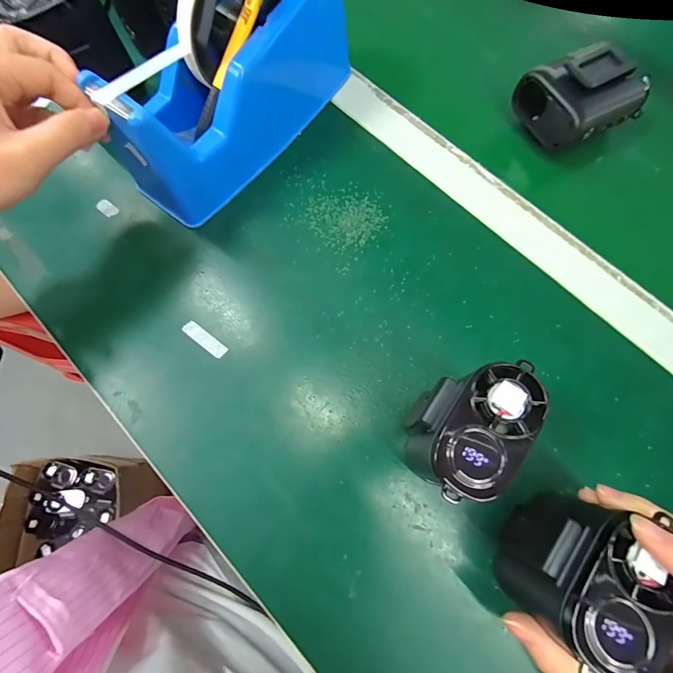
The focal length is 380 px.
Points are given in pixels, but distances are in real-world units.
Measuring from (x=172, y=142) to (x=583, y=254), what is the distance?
30.5 centimetres

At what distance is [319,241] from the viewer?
29.5 cm

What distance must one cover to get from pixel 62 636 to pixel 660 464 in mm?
354

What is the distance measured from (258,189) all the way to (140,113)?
4.15 inches

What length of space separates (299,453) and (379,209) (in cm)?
19.7

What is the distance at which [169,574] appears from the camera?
1.144 feet

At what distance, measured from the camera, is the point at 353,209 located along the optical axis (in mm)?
303

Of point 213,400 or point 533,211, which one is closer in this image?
point 213,400

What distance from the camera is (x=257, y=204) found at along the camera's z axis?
1.006 feet

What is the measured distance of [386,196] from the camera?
1.004 ft

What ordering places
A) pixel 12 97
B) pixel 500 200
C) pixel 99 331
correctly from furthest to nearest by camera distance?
1. pixel 500 200
2. pixel 99 331
3. pixel 12 97

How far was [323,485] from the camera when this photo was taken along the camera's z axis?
252 millimetres

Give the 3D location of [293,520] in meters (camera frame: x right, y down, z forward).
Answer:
(-0.028, 0.120, 0.245)

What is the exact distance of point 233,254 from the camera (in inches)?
11.50

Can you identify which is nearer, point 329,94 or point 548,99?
point 548,99

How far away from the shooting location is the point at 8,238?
299mm

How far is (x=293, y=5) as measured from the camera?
10.01 inches

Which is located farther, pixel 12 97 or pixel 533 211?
pixel 533 211

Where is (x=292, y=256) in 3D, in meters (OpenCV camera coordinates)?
(-0.034, -0.062, 0.292)

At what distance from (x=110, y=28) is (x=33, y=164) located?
0.568 feet

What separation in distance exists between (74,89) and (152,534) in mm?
325

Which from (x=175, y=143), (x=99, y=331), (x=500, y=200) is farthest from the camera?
(x=500, y=200)

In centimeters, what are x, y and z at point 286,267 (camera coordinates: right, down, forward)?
(-3.9, -5.3, 28.9)
